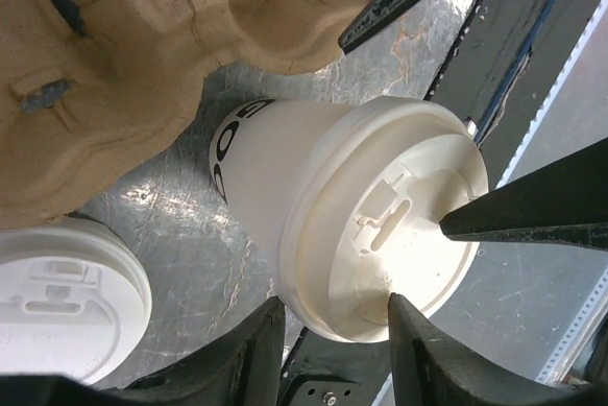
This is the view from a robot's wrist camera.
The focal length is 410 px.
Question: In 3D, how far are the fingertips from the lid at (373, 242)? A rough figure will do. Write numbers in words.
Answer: Three centimetres.

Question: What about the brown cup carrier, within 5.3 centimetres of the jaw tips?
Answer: No.

